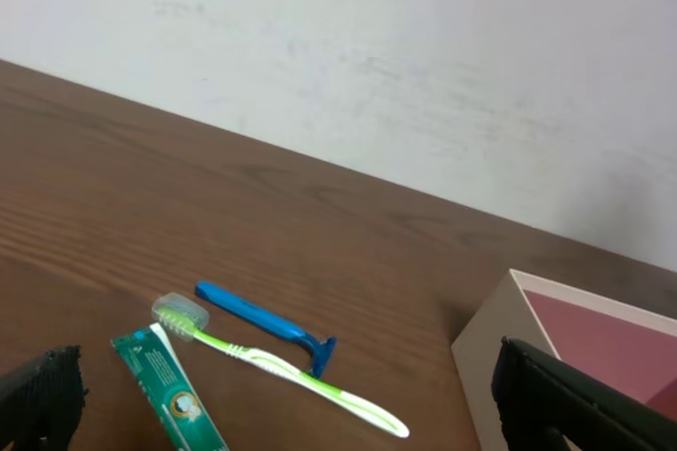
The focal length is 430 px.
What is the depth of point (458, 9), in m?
0.511
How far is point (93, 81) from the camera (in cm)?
59.5
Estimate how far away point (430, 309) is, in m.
0.408
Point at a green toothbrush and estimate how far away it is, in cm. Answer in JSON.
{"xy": [277, 369], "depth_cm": 29.2}
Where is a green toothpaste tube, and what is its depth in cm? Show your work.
Location: (170, 391)
Edge pixels: (151, 405), (191, 384)
Span in the image = √((191 − 151)² + (405 − 384)²) = 45 px
Physical span ≈ 2.4 cm
Distance from the camera = focal length × physical span ÷ span in the image = 430 × 2.4 ÷ 45 = 22.9 cm
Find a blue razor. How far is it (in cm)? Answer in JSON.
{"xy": [265, 321], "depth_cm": 31.8}
